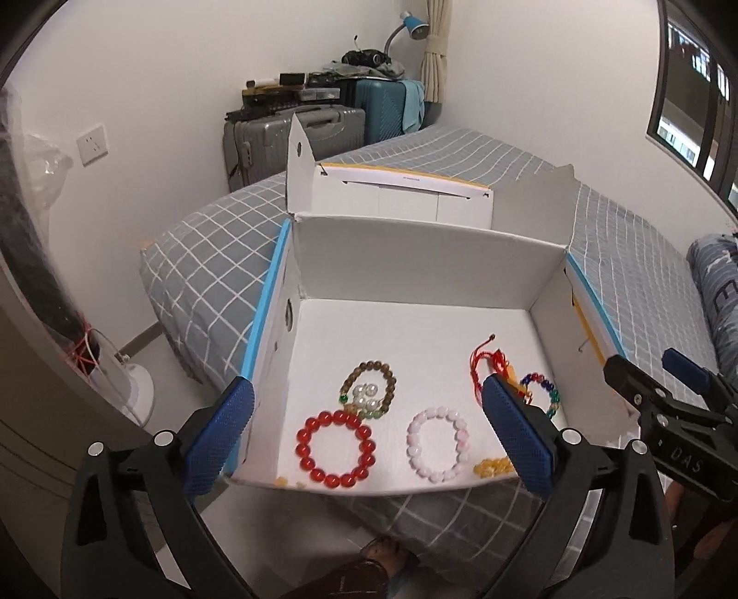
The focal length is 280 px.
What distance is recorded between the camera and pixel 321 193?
0.466m

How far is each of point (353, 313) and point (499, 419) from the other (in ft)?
0.842

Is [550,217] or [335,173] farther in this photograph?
[335,173]

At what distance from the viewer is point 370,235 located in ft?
0.914

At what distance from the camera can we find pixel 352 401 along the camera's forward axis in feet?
0.870

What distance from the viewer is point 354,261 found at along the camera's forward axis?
30.4 cm

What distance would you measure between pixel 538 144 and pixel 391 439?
1305 millimetres

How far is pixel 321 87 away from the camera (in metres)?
0.774

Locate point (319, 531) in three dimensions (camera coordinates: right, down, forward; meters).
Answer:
(-0.125, 0.605, 0.561)

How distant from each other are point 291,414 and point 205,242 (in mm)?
319

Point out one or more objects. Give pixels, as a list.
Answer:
- bed [637, 277]

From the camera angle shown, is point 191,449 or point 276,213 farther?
point 276,213

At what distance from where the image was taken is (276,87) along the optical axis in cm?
68.5

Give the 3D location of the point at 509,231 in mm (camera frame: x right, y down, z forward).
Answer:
(247, -124, 437)

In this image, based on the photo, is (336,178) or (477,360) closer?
(477,360)

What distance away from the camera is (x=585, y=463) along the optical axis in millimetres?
49

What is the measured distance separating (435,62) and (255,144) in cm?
88.3

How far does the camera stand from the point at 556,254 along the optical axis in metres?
0.292
